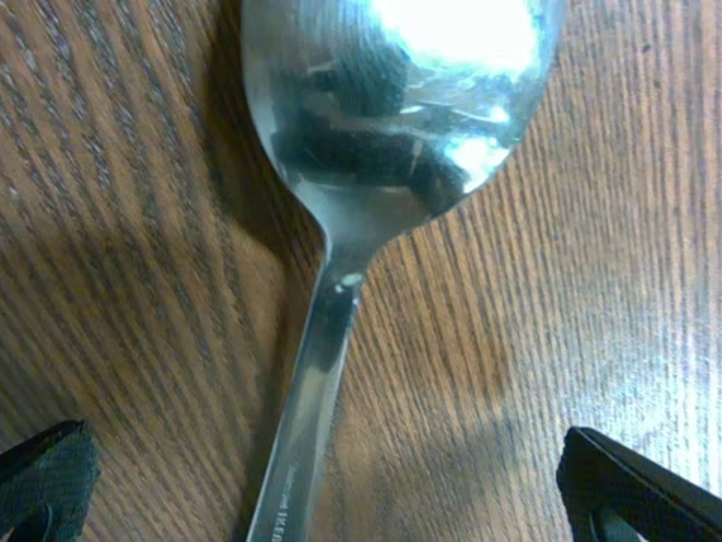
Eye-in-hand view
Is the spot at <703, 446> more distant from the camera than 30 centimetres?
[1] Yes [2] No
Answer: 2
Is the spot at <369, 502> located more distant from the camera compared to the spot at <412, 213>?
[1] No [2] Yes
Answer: 2
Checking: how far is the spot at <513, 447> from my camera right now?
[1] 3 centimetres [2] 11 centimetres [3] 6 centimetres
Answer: 2
